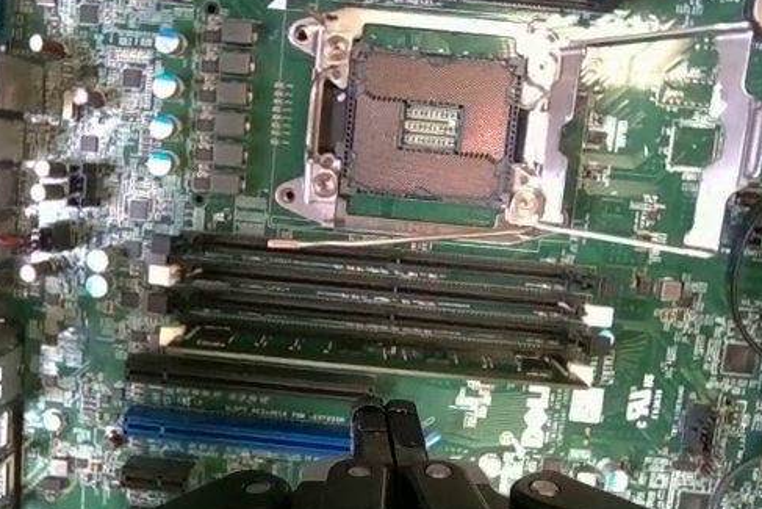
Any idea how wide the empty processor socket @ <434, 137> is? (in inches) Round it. 2 inches.
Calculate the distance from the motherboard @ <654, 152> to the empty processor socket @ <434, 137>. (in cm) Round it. 8 centimeters.
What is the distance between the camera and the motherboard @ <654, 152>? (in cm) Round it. 21 centimeters.
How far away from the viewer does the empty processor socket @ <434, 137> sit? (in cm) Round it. 21 centimeters.
